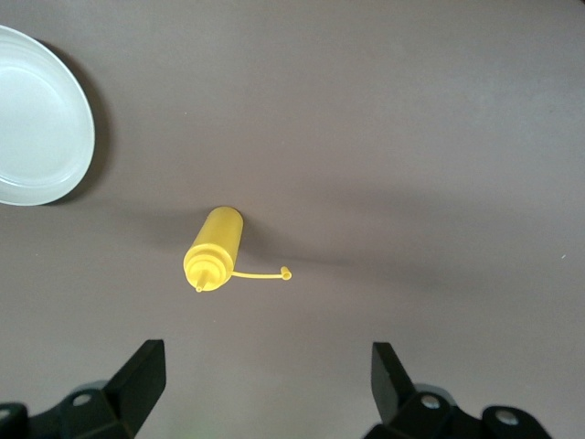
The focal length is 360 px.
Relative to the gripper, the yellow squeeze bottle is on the left.
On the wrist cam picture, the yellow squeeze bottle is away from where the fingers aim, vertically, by 0.5cm up.
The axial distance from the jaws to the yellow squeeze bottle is 16.5cm.
